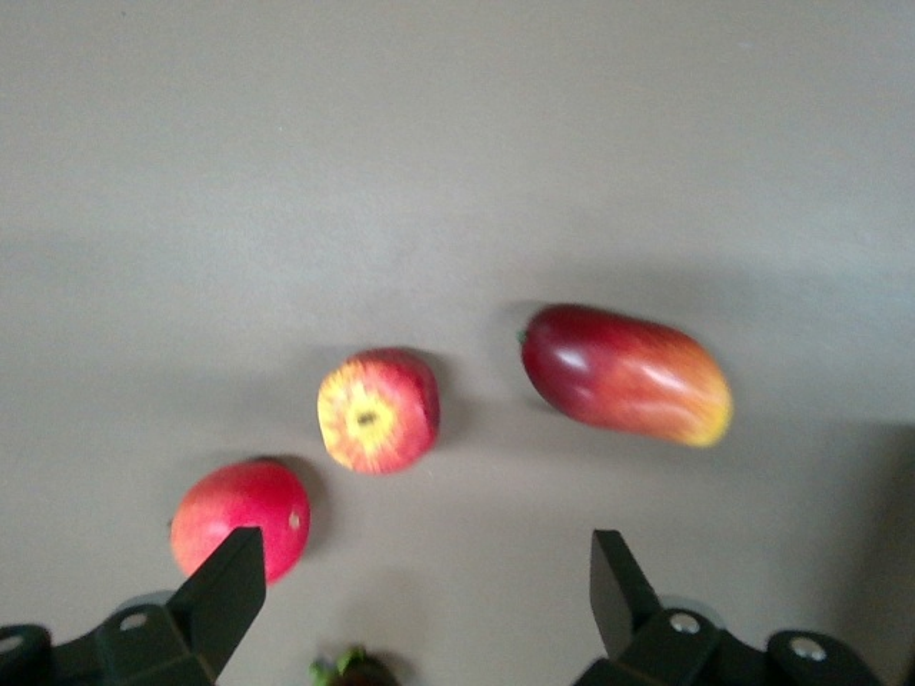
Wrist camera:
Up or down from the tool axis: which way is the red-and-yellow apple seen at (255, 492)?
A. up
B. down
B
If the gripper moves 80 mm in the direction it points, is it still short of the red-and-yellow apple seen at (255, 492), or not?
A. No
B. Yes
B
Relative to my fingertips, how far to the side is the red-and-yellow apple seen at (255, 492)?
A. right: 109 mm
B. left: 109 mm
B
